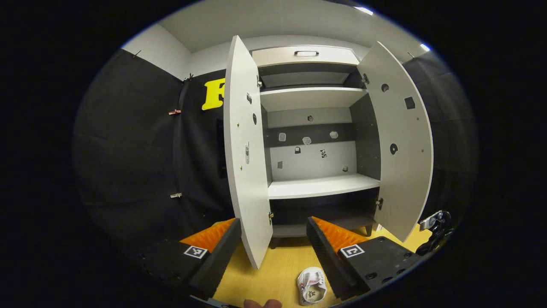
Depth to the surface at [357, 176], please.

It's roughly 584 mm from the lens.

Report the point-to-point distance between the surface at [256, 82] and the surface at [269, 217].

I get 586 mm.

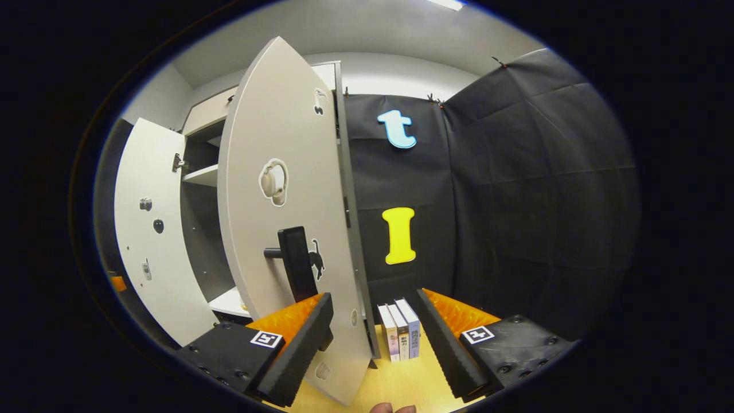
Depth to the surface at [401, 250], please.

It's roughly 972 mm from the lens.

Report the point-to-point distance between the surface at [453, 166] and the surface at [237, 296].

I get 1320 mm.

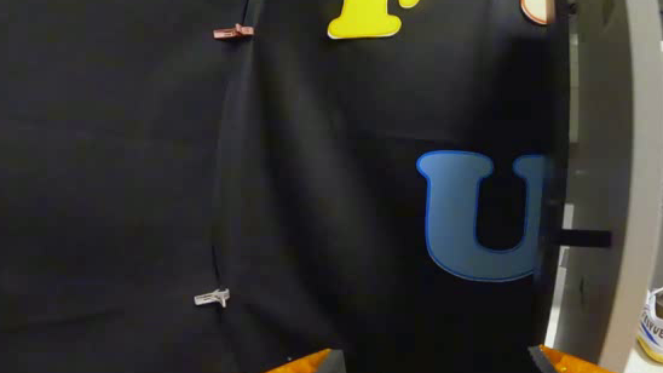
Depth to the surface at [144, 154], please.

It's roughly 723 mm from the lens.

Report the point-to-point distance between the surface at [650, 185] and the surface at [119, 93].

I get 792 mm.

